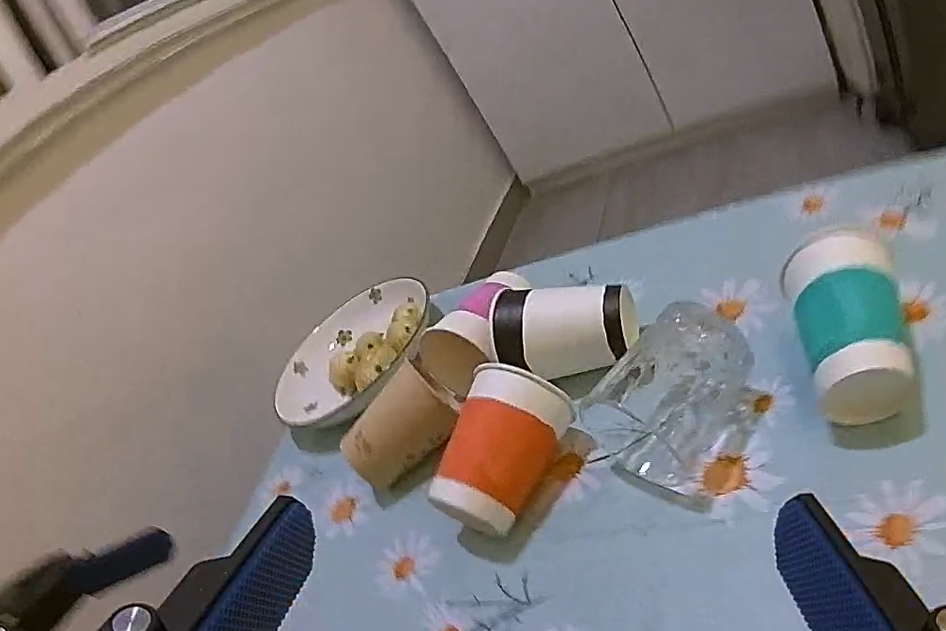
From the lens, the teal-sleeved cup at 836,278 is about 25.8 cm away.
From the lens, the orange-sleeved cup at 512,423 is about 32.8 cm away.
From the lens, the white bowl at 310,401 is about 52.7 cm away.
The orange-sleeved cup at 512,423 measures 5.8 cm across.
